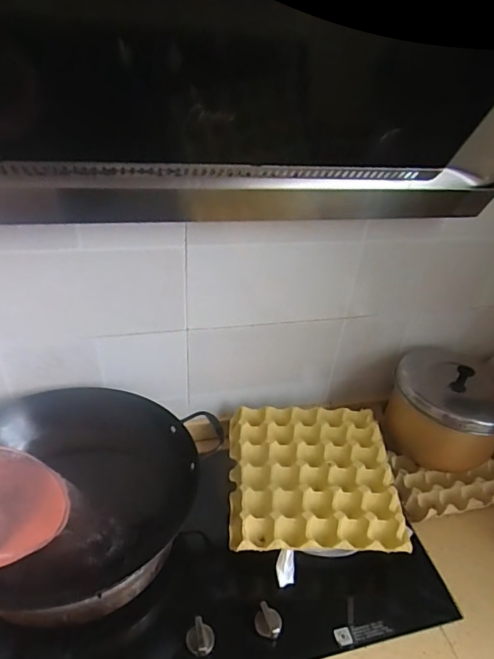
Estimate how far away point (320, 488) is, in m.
0.800
